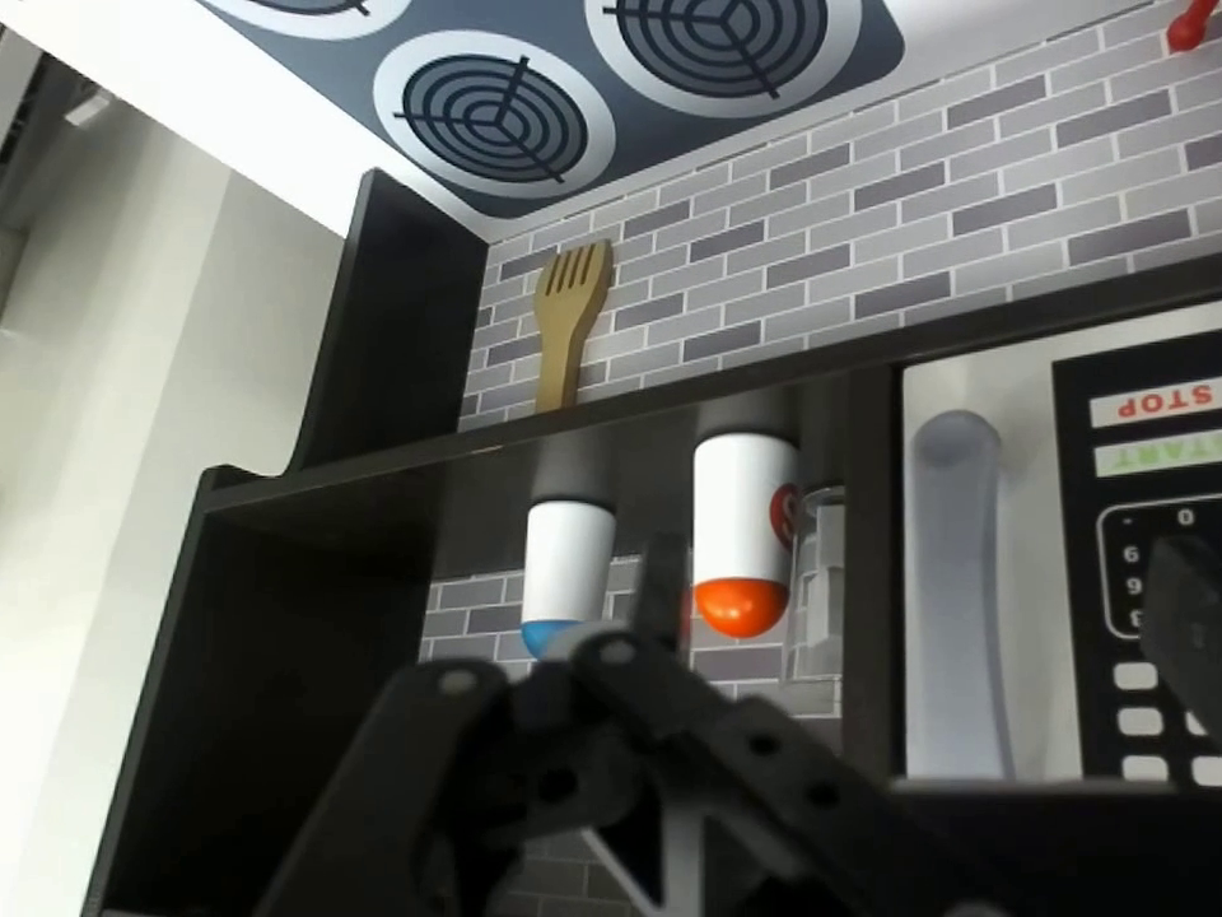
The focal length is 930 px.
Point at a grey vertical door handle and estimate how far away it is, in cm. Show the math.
Location: (959, 572)
Edge pixels: (905, 596), (997, 595)
Size in pixels = sqrt((997 - 905)^2 + (596 - 595)^2) = 92 px
Physical size ≈ 2.0 cm
Distance from the camera = focal length * physical size / size in pixels = 930 * 2.0 / 92 = 20.2 cm
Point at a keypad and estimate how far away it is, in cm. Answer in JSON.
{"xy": [1192, 446], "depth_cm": 19.7}
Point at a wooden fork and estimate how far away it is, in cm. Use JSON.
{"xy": [569, 319], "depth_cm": 49.3}
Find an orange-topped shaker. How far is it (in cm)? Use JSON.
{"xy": [744, 511], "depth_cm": 28.2}
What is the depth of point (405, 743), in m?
0.10
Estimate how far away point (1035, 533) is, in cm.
20.9
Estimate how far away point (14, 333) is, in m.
0.91
